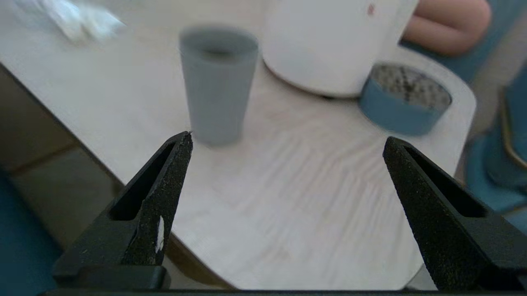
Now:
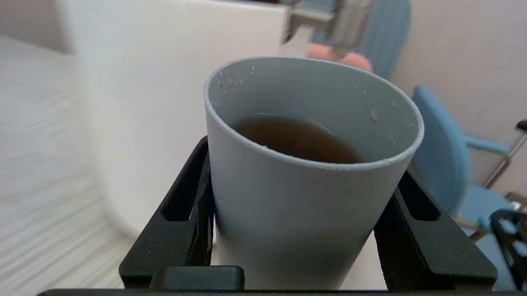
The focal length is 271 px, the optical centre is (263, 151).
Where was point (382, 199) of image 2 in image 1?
on the gripper
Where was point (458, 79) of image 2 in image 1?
out of view
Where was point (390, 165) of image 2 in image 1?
on the gripper
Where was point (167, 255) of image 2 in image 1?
on the gripper
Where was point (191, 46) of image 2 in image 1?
out of view
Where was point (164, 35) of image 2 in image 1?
out of view
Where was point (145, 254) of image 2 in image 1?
on the gripper
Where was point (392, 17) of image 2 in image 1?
out of view
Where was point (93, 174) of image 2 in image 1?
hidden
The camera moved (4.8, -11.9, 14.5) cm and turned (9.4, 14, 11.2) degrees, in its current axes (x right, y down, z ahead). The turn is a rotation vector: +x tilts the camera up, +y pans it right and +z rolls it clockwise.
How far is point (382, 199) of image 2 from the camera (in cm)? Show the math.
Match in image 1: it moves with the camera, so can't triangulate
Depth by eye ~ 7.5 cm
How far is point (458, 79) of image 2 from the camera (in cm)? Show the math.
Match in image 1: out of view, so can't triangulate
Depth by eye ~ 109.1 cm
